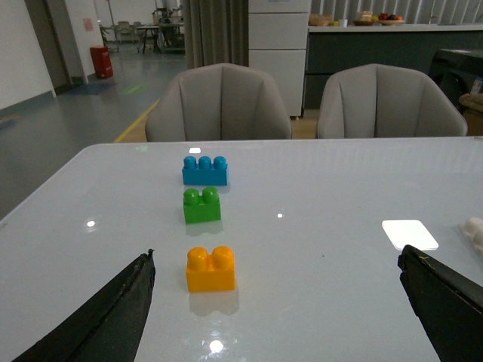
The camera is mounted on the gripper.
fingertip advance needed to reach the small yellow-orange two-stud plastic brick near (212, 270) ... 199 mm
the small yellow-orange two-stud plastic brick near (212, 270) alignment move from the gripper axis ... left: 45 mm / down: 214 mm
